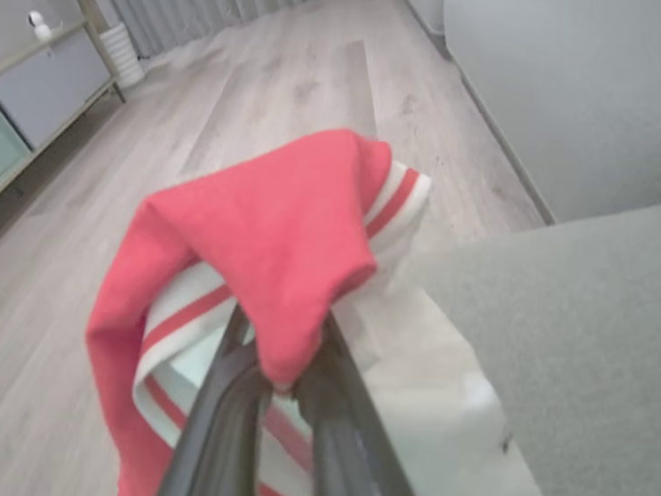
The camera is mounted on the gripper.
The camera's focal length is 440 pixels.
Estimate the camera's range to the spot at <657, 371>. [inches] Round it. 10 inches
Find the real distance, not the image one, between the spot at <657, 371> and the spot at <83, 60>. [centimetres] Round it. 273 centimetres
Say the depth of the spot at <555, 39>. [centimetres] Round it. 72 centimetres
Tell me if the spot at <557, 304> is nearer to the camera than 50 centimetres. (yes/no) yes
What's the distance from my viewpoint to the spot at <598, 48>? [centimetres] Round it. 64 centimetres
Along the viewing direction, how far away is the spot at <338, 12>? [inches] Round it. 103 inches
